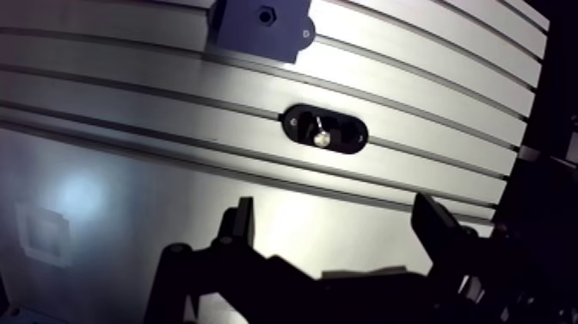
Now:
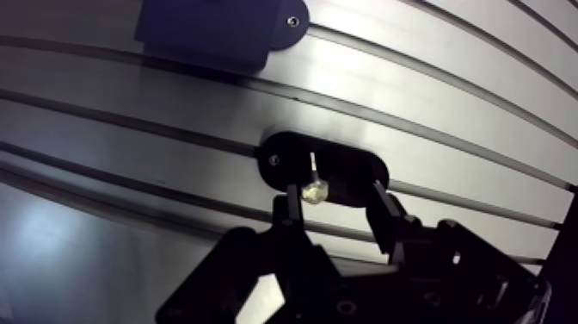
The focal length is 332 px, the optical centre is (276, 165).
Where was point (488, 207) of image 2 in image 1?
[444, 159]
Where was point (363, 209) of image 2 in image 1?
[352, 157]
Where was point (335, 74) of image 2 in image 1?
[331, 66]
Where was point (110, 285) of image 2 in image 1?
[168, 221]
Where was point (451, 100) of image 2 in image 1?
[411, 82]
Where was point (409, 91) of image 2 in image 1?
[381, 77]
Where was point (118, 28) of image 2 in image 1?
[183, 32]
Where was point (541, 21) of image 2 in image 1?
[484, 24]
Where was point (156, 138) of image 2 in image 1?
[211, 109]
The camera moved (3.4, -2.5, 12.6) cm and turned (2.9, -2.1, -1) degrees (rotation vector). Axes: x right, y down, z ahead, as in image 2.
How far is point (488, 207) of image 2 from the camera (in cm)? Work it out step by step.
Same point in image 1: (444, 159)
Lens distortion: too large to triangulate
Depth ~ 28.0 cm
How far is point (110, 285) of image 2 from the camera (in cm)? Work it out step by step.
Same point in image 1: (168, 221)
Lens distortion: too large to triangulate
Depth ~ 26.8 cm
